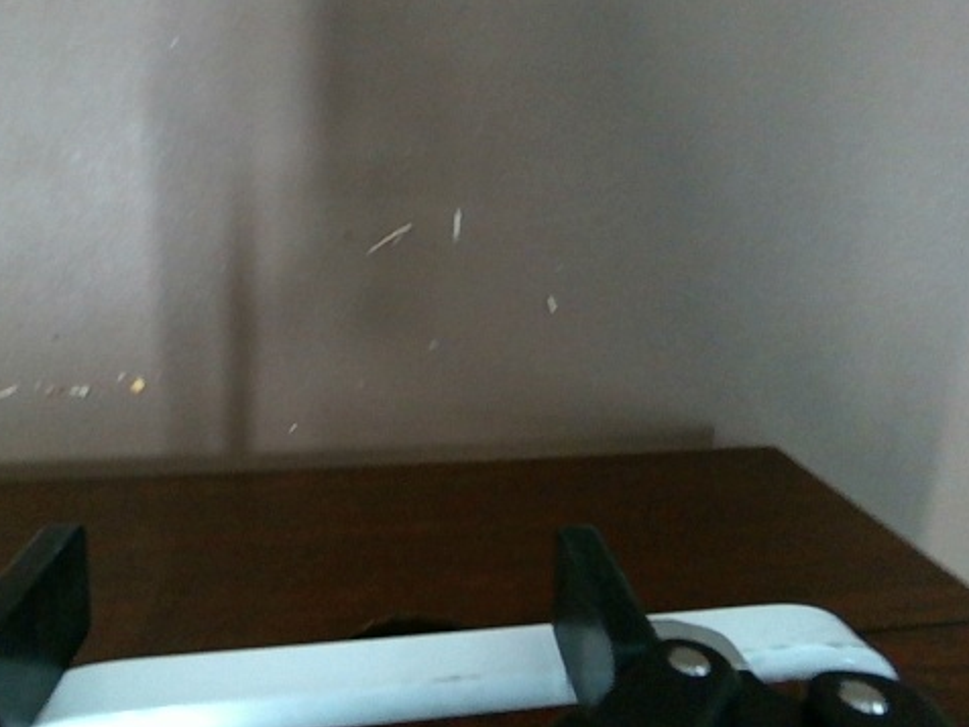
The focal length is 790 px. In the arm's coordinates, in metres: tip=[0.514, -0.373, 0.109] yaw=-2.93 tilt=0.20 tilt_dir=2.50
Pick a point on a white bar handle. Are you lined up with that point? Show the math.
White bar handle: at (383, 679)
Going straight down, the gripper lands at: (319, 547)
Gap right in the image: about 0.008 m
Gap up in the image: about -0.004 m
Image right, in the arm's axes = (cos(yaw), sin(yaw)) = (cos(-2.93), sin(-2.93)) = (-0.978, -0.210)
Image up, in the arm's axes = (-sin(yaw), cos(yaw)) = (0.210, -0.978)
Move = gap right * image right + gap up * image up = 0.008 * (-0.978, -0.210) + (-0.004) * (0.210, -0.978) = (-0.009, 0.002) m
New position = tip + move = (0.514, -0.373) + (-0.009, 0.002) = (0.505, -0.371) m
Distance to move = sqrt((-0.009)^2 + 0.002^2) = 0.009 m
Lined up (within 0.02 m)? 0.009 < 0.02, so yes
